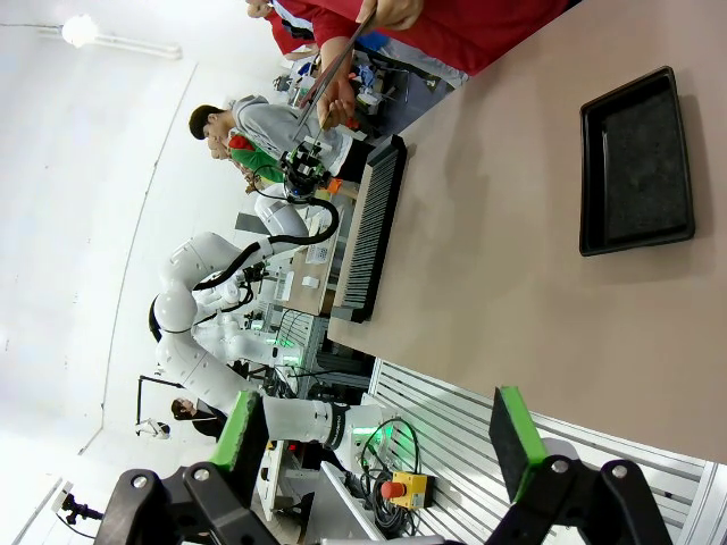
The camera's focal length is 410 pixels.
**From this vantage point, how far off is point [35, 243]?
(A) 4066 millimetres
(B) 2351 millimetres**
A

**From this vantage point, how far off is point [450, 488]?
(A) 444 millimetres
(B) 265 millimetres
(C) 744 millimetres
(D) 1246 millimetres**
C

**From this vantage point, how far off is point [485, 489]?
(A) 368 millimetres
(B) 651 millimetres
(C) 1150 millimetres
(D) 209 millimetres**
B

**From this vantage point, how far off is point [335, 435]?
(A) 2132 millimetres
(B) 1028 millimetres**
B

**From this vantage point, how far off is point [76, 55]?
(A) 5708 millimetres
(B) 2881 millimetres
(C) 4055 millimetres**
C

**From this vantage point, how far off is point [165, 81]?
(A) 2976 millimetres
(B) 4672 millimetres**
B

